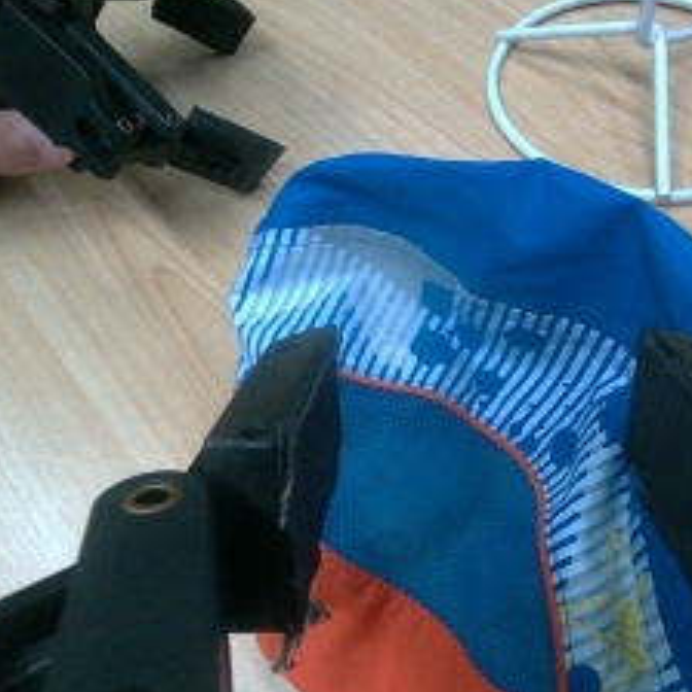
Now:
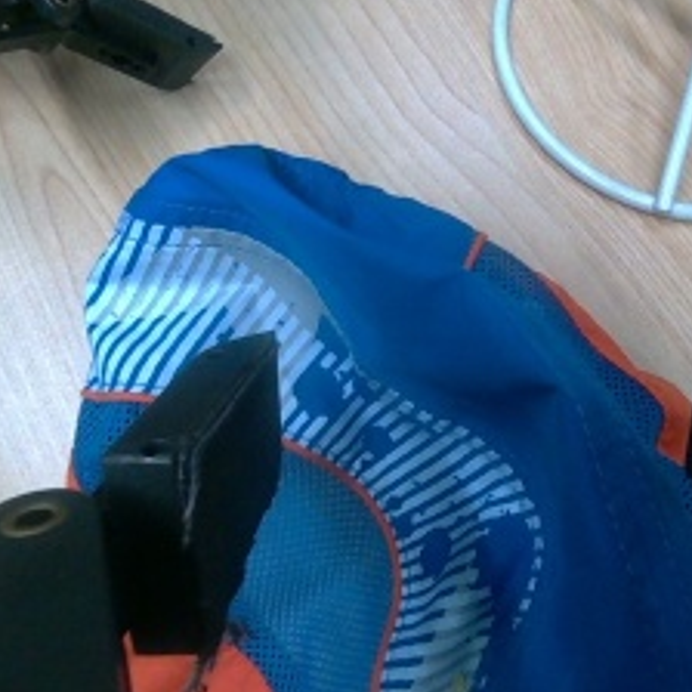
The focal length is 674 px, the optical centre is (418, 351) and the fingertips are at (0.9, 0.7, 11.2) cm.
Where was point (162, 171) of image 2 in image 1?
[289, 185]
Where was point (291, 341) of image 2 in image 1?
[402, 311]
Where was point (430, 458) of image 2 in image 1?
[538, 379]
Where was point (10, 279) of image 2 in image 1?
[141, 353]
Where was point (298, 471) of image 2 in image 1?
[428, 415]
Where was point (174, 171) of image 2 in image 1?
[299, 182]
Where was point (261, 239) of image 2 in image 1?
[370, 225]
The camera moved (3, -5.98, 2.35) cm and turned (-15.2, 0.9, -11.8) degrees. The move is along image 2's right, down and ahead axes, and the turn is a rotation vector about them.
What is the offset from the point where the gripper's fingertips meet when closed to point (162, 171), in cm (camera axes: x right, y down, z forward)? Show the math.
Same point in image 1: (289, 185)
Lens distortion: small
Corrected for the turn = (289, 185) rotated by (15.2, -0.9, 11.8) degrees = (323, -51)
Parallax in y = -51 - 171 = -222 px
Pixels from centre = -51 - 351 = -402 px
Depth = (focal length * move down - pixels from centre * move ahead) / parallax = (674 * (-5.98) - (-402) * 2.35) / (-222) = (-4030.52 - (-944.7)) / (-222) = -3085.82 / (-222) = 13.9 cm
Right of the camera = (x - centre x) * depth / focal length = (162 - 418) * 13.9 / 674 = -5.3 cm
Down from the camera = (y - centre y) * depth / focal length = (171 - 351) * 13.9 / 674 = -3.7 cm
From the fingertips = (right, down, depth) - fingertips = (-5.3, -3.7, 13.9) - (0.9, 0.7, 11.2) = (-6.2, -4.4, 2.7) cm
Is that point where the fingertips would close? no
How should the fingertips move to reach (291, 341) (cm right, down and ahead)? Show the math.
Same point in image 1: (402, 311)
Lens distortion: small
Corrected for the turn = (402, 311) rotated by (15.2, -0.9, 11.8) degrees = (418, 122)
Parallax in y = 122 - 341 = -219 px
Pixels from centre = 122 - 351 = -229 px
Depth = (focal length * move down - pixels from centre * move ahead) / parallax = (674 * (-5.98) - (-229) * 2.35) / (-219) = (-4030.52 - (-538.15)) / (-219) = -3492.37 / (-219) = 15.9 cm
Right of the camera = (x - centre x) * depth / focal length = (291 - 418) * 15.9 / 674 = -3.0 cm
Down from the camera = (y - centre y) * depth / focal length = (341 - 351) * 15.9 / 674 = -0.2 cm
From the fingertips = (right, down, depth) - fingertips = (-3.0, -0.2, 15.9) - (0.9, 0.7, 11.2) = (-3.9, -0.9, 4.7) cm
Is that point where the fingertips would close? no
